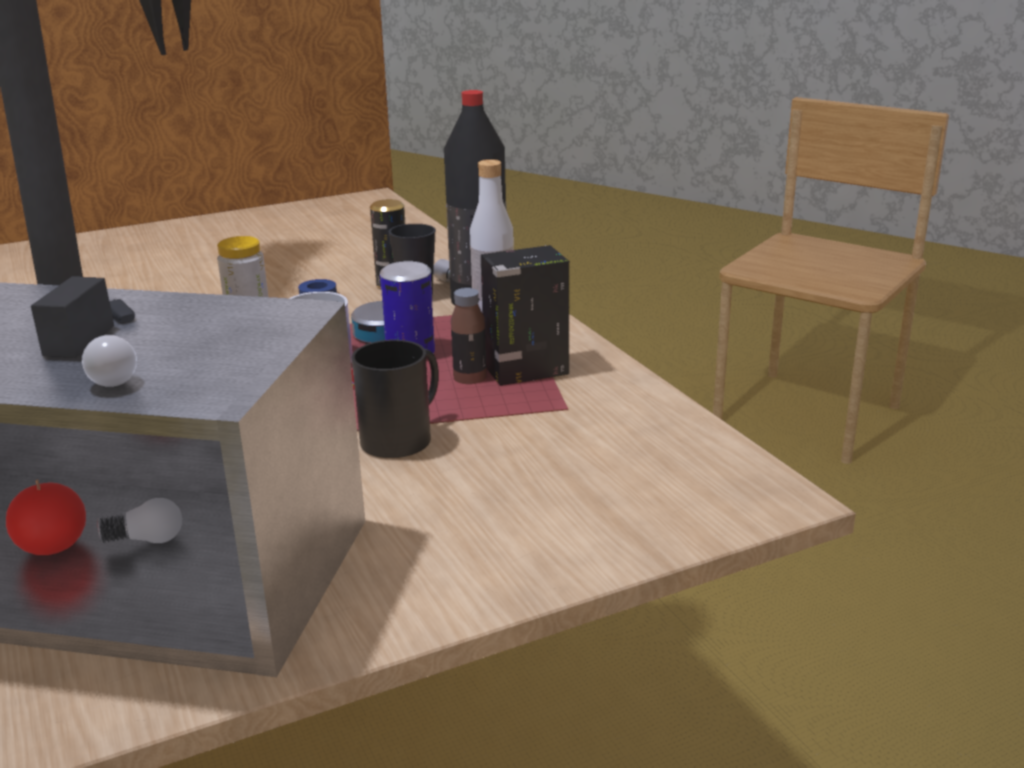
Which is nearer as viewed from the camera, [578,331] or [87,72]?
[578,331]

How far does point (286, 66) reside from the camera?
2.025 meters

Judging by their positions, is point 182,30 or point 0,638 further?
point 182,30

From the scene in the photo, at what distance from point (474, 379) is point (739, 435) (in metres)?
0.342

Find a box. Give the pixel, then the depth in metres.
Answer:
[72,316], 0.882 metres

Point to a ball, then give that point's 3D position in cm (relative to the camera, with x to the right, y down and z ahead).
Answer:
[109,361], at (-30.6, -1.7, 81.8)

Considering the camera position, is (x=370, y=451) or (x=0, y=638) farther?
(x=370, y=451)

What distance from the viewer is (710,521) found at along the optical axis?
1.083 meters

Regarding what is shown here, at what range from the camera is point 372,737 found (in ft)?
6.561

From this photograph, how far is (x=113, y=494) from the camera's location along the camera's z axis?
1119 millimetres

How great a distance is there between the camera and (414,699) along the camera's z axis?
6.851ft

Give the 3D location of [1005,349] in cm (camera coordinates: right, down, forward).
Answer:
(160.1, -11.2, 348.9)

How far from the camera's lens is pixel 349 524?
1.046 metres

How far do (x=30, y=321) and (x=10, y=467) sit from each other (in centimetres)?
26.2

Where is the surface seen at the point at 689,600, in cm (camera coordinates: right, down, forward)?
(38.8, 47.3, 234.8)

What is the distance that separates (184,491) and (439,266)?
68.7cm

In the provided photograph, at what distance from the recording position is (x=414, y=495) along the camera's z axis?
1.139 m

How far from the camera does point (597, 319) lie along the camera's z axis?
3782mm

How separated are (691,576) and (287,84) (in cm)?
139.8
